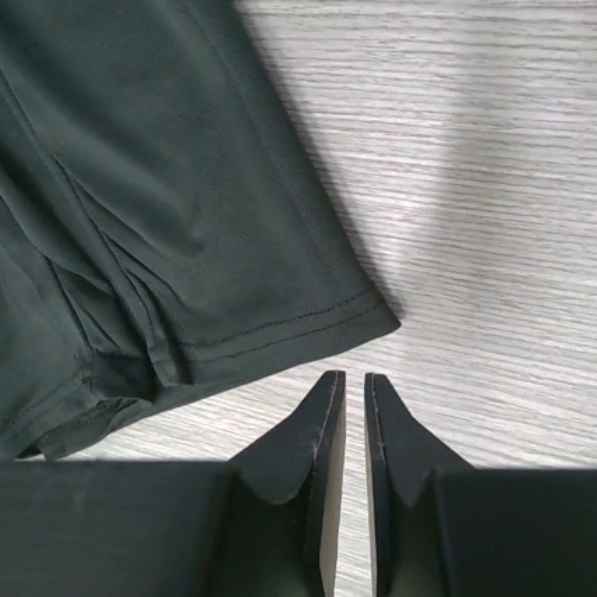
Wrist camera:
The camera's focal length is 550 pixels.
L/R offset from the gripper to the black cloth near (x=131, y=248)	4 inches left
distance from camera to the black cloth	9 inches
